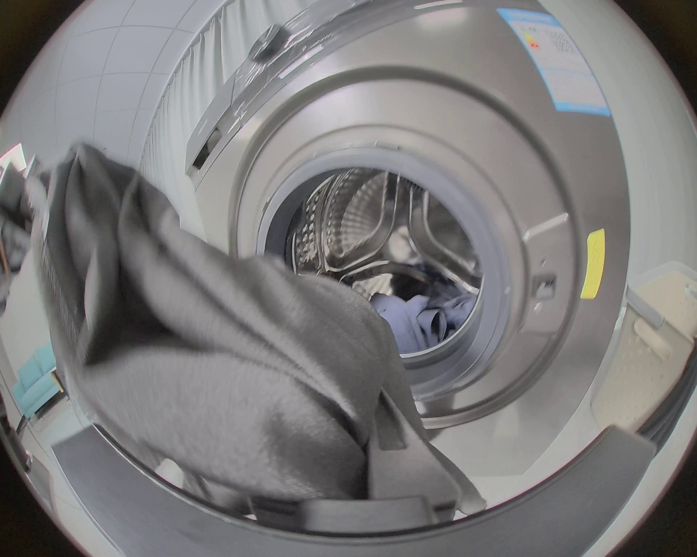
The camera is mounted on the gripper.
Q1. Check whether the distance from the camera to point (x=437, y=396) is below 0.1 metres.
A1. No.

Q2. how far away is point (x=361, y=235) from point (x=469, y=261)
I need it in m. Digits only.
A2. 0.282

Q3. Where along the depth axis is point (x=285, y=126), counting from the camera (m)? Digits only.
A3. 0.175

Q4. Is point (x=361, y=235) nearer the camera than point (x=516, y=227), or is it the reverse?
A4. point (x=516, y=227)

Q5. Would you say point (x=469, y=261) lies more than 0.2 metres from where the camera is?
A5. Yes.

